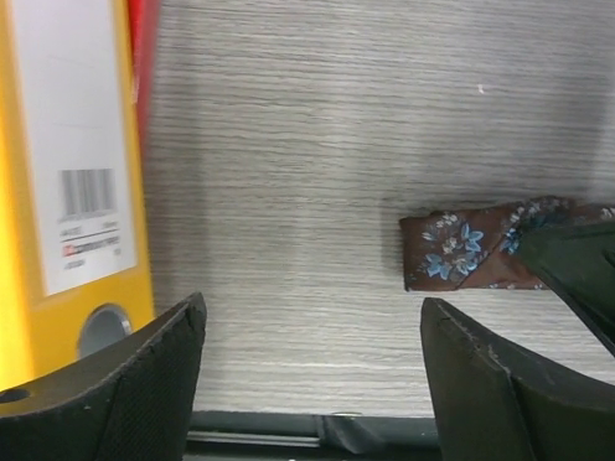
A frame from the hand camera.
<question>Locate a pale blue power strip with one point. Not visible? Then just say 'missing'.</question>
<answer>missing</answer>
<question>So how far away from us is the white barcode label in this picture? Round it. Write numbers in words. Not visible? Then just say 'missing'.</question>
<answer>Sixteen centimetres.</answer>
